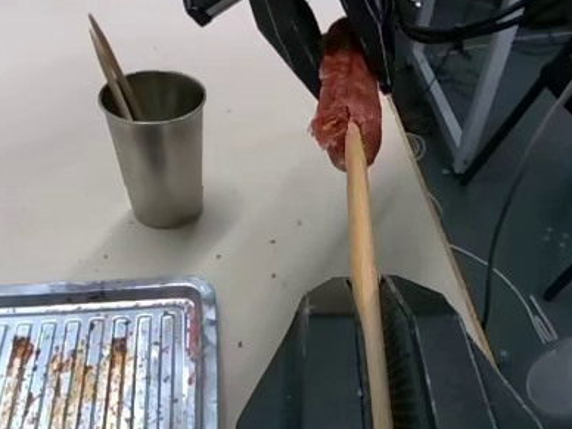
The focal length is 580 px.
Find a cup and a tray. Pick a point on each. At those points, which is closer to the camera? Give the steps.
Cup: pixel (157, 148), depth ≈ 32.5 cm
Tray: pixel (103, 375), depth ≈ 28.6 cm
Compare the depths: 28.6 < 32.5
Closer: tray
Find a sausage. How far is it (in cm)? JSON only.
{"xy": [345, 93], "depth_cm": 18.1}
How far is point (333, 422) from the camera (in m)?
0.062
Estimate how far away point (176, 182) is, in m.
0.349
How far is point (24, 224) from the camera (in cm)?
36.6
